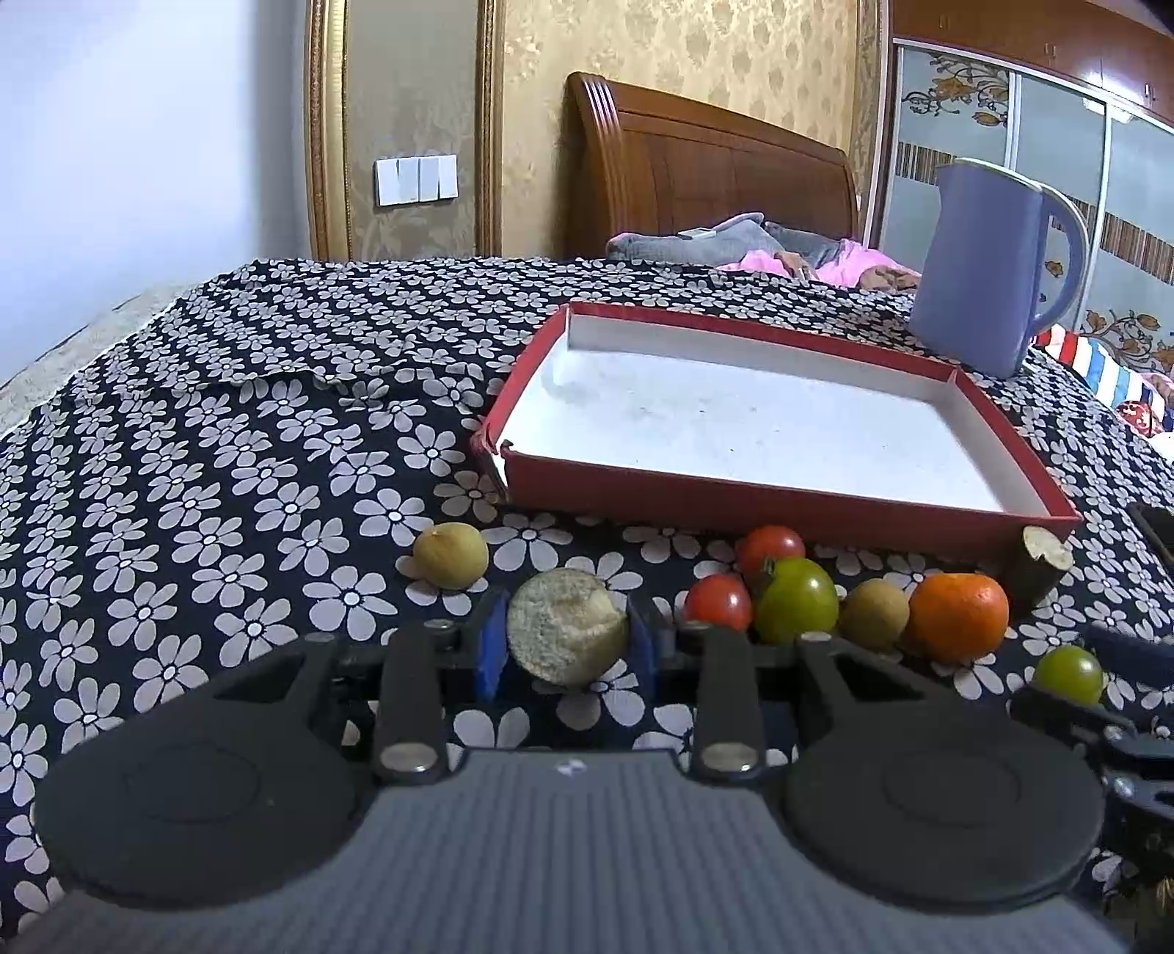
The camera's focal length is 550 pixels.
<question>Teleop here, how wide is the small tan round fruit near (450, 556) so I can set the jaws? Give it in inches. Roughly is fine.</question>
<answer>To grasp the small tan round fruit near (450, 556), the gripper must open about 1 inch.</answer>
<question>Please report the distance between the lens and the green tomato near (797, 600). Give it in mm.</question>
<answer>The green tomato near (797, 600) is at a depth of 174 millimetres.</answer>
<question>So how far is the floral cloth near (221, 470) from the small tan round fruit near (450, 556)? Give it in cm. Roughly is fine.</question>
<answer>The real-world distance between the floral cloth near (221, 470) and the small tan round fruit near (450, 556) is approximately 16 centimetres.</answer>
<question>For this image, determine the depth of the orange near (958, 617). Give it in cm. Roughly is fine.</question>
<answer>Relative to the camera, the orange near (958, 617) sits at a depth of 16 centimetres.</answer>
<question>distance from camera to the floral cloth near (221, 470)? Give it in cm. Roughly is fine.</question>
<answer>Relative to the camera, the floral cloth near (221, 470) sits at a depth of 26 centimetres.</answer>
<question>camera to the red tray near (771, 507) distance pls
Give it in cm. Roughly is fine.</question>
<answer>The range from the camera to the red tray near (771, 507) is 22 centimetres.</answer>
